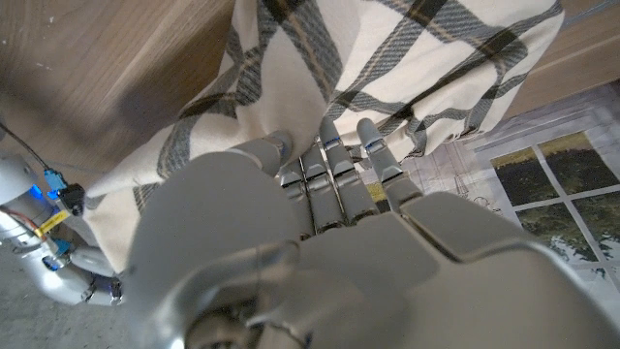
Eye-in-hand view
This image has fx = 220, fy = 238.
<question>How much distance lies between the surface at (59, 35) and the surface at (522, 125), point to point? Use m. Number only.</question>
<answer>0.880</answer>
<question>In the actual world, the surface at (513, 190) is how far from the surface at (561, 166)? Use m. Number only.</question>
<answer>0.095</answer>
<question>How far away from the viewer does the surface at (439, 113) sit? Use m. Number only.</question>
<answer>0.448</answer>
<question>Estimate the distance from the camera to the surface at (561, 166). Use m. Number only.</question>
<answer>0.478</answer>
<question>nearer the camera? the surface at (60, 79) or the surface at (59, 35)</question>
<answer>surface at (59, 35)</answer>
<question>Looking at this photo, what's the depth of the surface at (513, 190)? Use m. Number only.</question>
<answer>0.512</answer>
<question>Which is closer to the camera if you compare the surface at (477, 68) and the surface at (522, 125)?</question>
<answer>surface at (477, 68)</answer>
